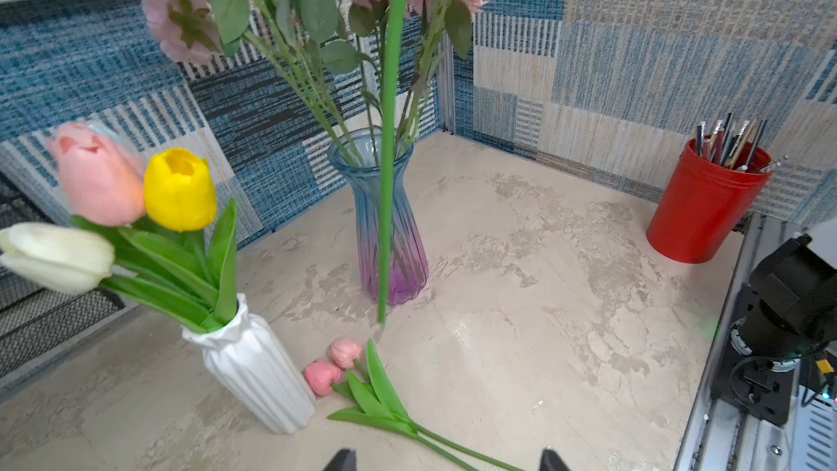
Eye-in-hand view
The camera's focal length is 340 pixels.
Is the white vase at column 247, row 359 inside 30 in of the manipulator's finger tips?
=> Yep
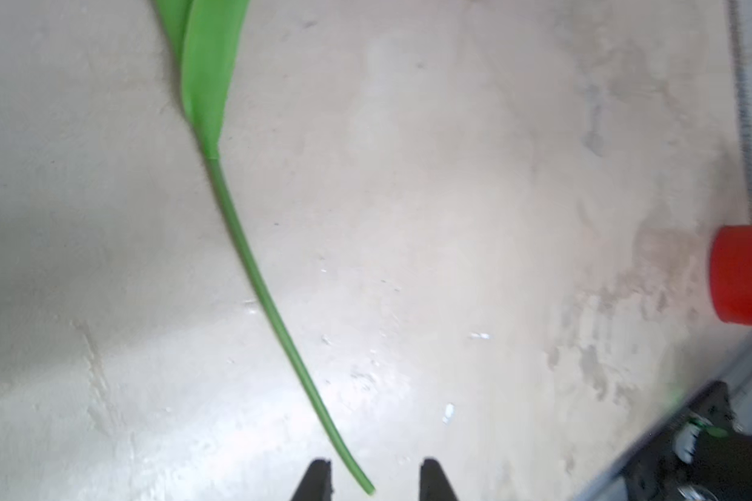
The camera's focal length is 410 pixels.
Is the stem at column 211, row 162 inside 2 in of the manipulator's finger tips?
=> Nope
